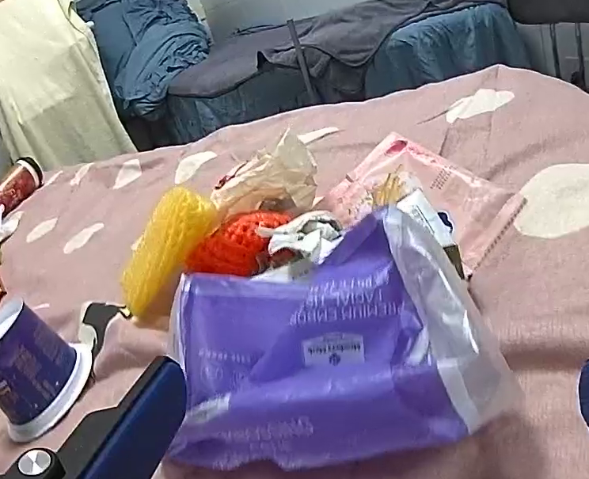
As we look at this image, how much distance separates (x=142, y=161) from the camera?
802 mm

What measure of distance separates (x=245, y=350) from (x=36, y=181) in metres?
1.052

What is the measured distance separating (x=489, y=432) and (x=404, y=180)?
0.215m

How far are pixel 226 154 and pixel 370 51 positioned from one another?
51.2 cm

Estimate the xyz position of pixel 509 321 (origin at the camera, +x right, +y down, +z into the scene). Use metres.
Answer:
(0.091, 0.036, 0.192)

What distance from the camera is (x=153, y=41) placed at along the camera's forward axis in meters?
2.040

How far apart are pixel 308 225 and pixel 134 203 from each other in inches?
16.40

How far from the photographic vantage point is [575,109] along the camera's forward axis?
339 mm

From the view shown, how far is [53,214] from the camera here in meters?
0.814

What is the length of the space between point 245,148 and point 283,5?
6.300 feet

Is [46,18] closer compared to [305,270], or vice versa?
[305,270]

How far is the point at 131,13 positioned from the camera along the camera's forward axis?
2.370 metres

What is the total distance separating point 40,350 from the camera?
28.4 centimetres

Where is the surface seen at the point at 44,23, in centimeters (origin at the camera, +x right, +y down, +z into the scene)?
(-96.5, -77.2, 151.5)

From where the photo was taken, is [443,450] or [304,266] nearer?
[443,450]

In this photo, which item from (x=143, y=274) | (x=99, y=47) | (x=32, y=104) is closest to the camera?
(x=143, y=274)

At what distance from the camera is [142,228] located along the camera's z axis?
552 millimetres

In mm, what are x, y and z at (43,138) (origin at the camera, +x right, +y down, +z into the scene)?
(-913, -345, 1552)

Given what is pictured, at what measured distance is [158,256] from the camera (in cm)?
30.0

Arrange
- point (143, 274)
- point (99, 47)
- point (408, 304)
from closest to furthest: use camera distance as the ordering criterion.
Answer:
point (408, 304)
point (143, 274)
point (99, 47)

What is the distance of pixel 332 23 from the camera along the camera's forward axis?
1097 millimetres

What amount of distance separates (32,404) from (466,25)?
1.144m

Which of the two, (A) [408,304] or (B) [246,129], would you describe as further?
(B) [246,129]
